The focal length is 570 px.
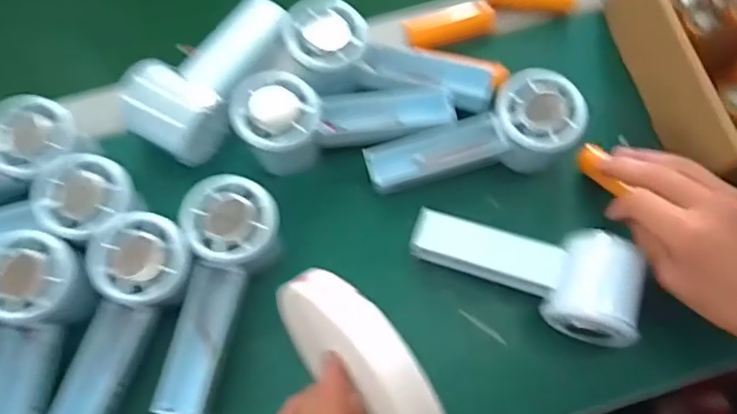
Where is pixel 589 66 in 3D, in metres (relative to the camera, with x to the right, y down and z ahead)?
(0.184, -0.116, 0.476)

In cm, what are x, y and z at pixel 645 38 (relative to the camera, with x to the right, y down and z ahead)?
(20.9, -12.7, 43.3)

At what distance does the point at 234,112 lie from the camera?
15.32 inches

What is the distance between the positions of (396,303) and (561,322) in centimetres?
11.7

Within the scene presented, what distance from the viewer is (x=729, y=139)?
37.1 centimetres

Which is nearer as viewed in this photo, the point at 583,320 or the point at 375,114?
the point at 583,320

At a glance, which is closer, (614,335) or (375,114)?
(614,335)

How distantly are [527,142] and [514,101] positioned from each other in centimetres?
3.1

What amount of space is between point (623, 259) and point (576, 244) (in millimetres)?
30

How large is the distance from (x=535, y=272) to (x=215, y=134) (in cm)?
24.7

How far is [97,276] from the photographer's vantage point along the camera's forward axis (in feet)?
1.17

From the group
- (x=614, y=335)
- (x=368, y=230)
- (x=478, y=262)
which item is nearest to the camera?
(x=614, y=335)

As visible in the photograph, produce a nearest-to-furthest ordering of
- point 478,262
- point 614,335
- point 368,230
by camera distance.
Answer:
point 614,335, point 478,262, point 368,230

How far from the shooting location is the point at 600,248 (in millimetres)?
372

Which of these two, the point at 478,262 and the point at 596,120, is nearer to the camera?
the point at 478,262

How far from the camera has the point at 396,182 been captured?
0.41 meters

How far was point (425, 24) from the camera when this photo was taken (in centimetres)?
46.0

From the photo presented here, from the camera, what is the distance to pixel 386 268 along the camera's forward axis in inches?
16.89

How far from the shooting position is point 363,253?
16.99 inches

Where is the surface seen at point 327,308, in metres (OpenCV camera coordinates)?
(-0.020, 0.049, 0.278)

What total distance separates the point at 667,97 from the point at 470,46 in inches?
6.33

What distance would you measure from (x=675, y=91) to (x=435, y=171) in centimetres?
18.2

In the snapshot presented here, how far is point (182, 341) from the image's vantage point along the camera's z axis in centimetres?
36.6
